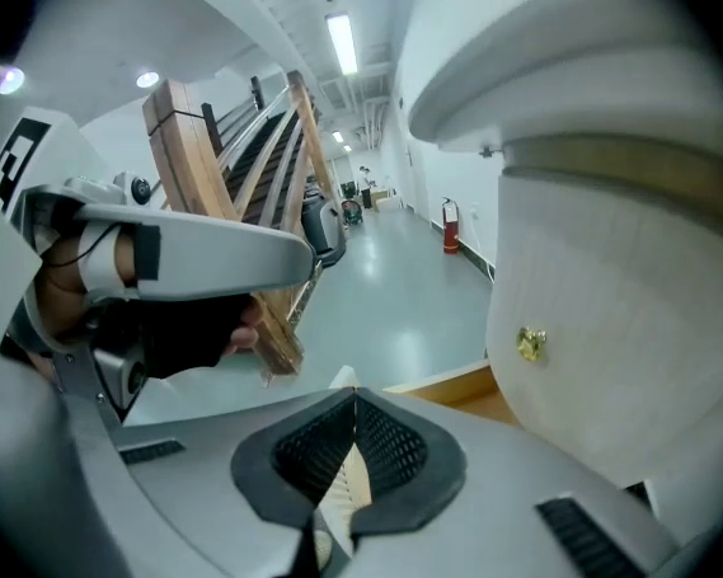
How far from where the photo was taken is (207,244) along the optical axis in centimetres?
6.0

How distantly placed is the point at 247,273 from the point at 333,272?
1888 millimetres

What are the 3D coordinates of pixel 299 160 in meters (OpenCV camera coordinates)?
(-0.634, -1.324, 1.735)

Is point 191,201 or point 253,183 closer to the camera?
point 191,201

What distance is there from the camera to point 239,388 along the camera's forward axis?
887mm

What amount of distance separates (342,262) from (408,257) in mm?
730

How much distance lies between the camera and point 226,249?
66mm

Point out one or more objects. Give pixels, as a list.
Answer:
- brass knob (531, 343)

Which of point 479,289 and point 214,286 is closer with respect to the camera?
point 214,286

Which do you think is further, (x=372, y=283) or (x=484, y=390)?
(x=372, y=283)

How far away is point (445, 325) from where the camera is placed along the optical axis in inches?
38.82

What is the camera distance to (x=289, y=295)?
1.252m

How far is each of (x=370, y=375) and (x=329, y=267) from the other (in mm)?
1444

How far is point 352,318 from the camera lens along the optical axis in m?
1.238

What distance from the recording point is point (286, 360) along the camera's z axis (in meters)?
0.859

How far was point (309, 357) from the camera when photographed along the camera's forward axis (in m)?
1.011

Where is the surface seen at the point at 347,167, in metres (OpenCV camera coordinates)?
(-0.405, -3.589, 5.151)

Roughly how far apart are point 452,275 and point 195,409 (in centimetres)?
194.2
